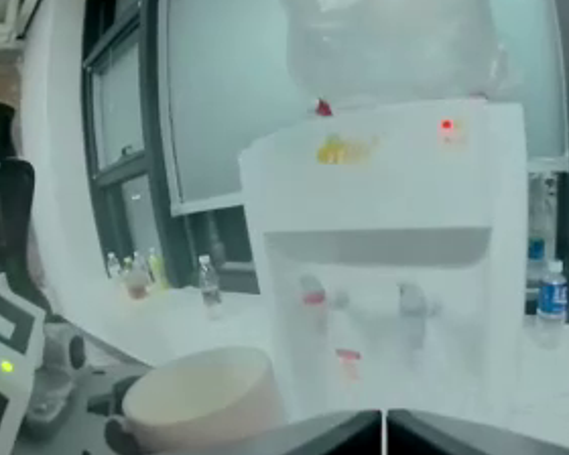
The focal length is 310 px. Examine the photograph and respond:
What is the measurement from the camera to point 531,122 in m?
0.604

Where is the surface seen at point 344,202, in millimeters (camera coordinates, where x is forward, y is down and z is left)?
(273, -23, -53)

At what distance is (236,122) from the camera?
4.068 feet

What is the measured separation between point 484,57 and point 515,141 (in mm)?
156

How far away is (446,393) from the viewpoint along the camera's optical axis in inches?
10.51

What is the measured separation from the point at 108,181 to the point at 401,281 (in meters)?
2.122

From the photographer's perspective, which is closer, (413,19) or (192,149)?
(413,19)

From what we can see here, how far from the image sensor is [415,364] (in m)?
0.289

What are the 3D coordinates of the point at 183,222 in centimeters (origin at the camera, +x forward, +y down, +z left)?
(158.3, -2.9, 50.2)

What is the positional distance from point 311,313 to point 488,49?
0.341m

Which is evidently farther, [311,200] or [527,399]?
[527,399]

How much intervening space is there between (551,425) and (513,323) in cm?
39.8

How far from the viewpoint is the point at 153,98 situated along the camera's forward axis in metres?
1.468

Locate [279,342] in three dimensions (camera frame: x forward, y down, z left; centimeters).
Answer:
(37.2, 14.1, 1.1)

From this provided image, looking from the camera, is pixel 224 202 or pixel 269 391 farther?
pixel 224 202

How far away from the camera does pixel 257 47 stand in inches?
44.03

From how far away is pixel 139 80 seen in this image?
1470 millimetres

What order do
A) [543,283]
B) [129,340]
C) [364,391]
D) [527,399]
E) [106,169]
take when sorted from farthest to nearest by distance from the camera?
[106,169]
[129,340]
[543,283]
[527,399]
[364,391]

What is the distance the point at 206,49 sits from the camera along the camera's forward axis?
4.233 feet

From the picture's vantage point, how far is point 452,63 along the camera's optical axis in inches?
10.67

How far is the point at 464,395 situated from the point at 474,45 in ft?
1.232

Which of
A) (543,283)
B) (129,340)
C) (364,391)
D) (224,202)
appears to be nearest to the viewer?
(364,391)

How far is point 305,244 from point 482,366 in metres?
0.223
